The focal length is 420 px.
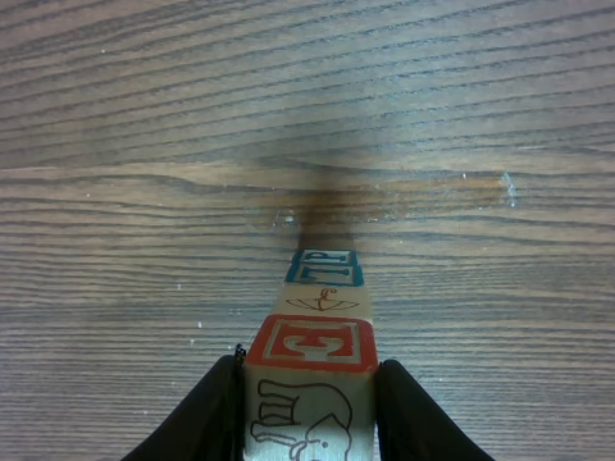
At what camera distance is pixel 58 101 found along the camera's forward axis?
0.677 feet

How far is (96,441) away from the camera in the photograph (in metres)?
0.237

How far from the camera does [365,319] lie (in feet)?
0.377

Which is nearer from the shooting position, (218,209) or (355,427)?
(355,427)

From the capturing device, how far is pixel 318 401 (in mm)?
85

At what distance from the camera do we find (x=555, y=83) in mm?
185

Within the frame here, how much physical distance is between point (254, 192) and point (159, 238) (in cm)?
5.5

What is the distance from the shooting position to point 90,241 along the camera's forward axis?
21.7 centimetres

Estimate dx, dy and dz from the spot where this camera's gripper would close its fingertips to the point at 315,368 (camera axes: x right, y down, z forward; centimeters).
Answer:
(-0.1, -0.6, -0.9)

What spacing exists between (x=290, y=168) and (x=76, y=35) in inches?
4.73

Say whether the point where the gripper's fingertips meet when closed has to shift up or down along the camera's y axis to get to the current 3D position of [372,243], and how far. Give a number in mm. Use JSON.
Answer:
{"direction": "up", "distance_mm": 28}

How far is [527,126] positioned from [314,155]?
0.101m

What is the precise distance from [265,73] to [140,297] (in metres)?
0.131

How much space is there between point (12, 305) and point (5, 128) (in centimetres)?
9.3

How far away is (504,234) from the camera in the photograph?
199 millimetres

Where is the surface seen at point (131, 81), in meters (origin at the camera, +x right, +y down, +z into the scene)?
(-0.085, -0.072, 0.202)

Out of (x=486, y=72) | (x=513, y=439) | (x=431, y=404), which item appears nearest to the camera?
(x=431, y=404)

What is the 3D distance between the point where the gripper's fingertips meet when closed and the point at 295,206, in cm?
12.0

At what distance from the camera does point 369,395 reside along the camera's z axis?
0.085 m

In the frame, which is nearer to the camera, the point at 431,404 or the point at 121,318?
the point at 431,404

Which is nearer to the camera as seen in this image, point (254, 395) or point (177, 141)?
point (254, 395)

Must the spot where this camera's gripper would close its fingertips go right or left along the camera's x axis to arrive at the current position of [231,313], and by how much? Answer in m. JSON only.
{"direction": "left", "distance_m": 0.042}

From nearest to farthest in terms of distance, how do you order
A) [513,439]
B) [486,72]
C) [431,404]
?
[431,404], [486,72], [513,439]

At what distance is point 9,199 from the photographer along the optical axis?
0.711 ft

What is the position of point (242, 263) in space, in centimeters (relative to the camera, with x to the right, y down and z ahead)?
(-3.2, 1.7, 21.2)

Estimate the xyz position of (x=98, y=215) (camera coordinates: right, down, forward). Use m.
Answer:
(-0.106, -0.007, 0.214)
